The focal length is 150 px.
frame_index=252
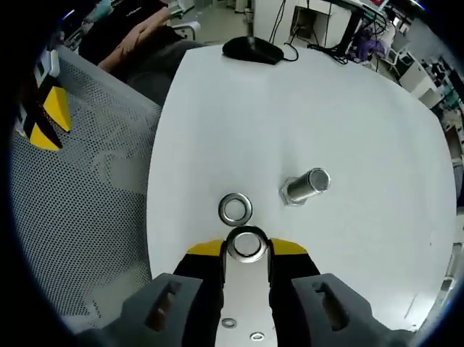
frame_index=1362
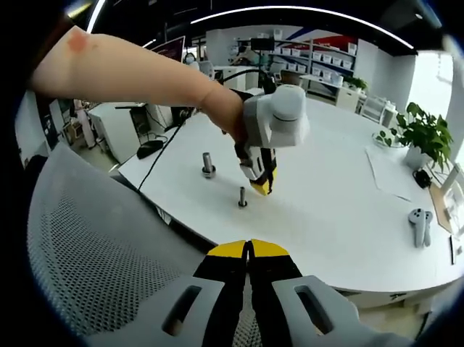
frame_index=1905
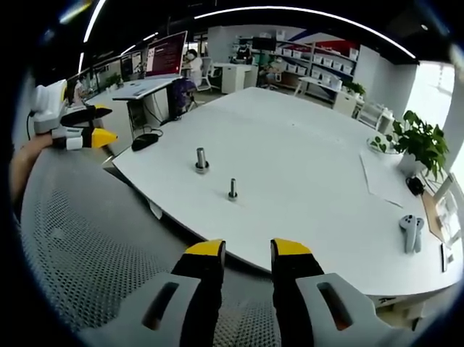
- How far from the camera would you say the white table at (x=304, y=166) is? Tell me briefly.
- Close to 16.9 inches.
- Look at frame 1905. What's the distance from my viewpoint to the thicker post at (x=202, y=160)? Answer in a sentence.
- The depth is 14.6 inches.
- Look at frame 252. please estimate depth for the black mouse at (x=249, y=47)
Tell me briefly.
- Maybe 8.0 inches.
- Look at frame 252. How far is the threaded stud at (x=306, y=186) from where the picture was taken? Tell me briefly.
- Somewhere near 4.3 inches.
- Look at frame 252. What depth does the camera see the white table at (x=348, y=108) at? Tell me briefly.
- 7.7 inches, roughly.
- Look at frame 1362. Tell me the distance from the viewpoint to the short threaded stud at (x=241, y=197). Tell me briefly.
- Close to 12.4 inches.
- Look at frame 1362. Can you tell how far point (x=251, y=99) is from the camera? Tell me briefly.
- Around 6.7 inches.
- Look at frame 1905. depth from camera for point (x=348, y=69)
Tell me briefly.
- Approximately 119.7 inches.
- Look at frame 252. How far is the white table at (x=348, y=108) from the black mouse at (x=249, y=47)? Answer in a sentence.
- They're about 8.0 inches apart.
